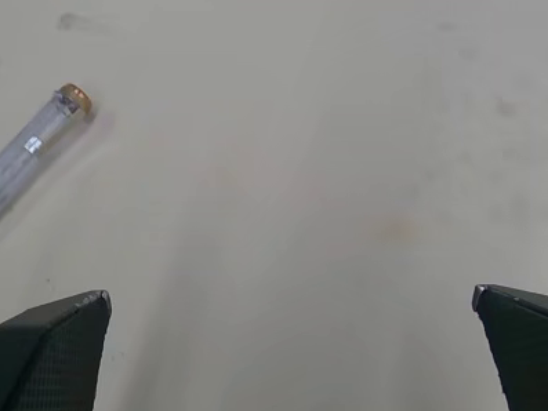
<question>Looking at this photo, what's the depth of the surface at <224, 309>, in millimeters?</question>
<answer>172 mm.</answer>
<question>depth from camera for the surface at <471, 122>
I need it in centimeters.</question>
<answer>20.9 cm.</answer>
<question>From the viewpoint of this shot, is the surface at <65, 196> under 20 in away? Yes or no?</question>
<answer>Yes.</answer>
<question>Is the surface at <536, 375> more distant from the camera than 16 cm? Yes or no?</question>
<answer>No.</answer>
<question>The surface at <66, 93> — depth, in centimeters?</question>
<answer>20.0 cm.</answer>
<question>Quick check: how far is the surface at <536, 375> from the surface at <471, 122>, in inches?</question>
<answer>5.6 in.</answer>
